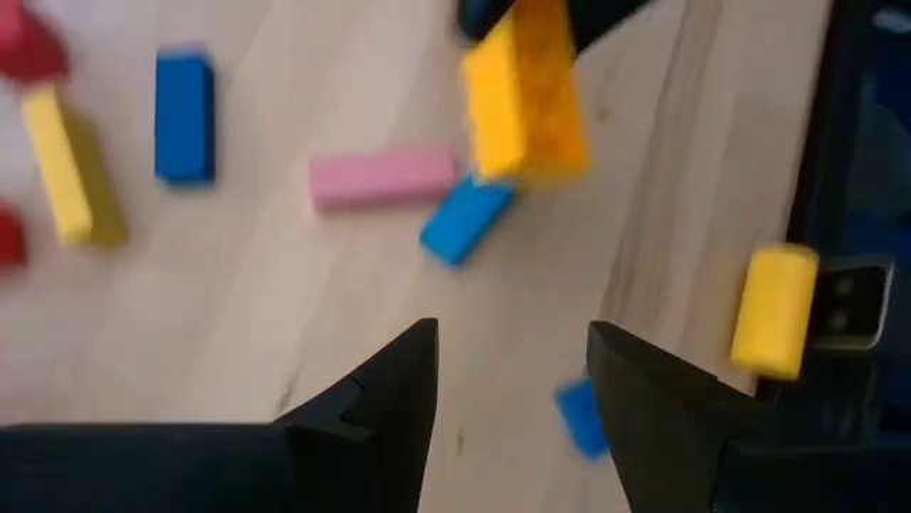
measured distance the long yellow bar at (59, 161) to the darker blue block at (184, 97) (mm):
63
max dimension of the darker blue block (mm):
75
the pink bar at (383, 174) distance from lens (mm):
237
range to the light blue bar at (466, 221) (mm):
235
